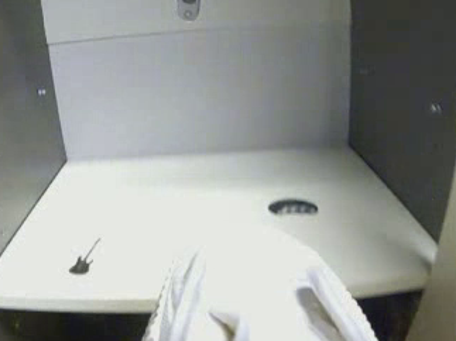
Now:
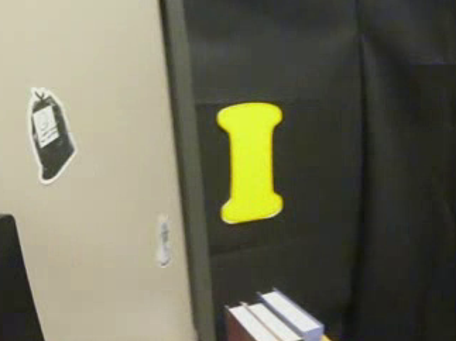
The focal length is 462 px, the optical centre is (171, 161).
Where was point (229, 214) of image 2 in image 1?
hidden
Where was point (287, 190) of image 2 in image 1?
out of view
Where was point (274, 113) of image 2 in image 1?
out of view
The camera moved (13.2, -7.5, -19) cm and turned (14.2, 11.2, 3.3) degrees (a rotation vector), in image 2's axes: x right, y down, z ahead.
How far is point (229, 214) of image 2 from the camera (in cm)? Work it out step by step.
Match in image 1: hidden, so can't triangulate
Estimated depth ≈ 97.9 cm
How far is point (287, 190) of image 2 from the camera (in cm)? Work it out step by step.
Match in image 1: out of view, so can't triangulate
Estimated depth ≈ 99.4 cm
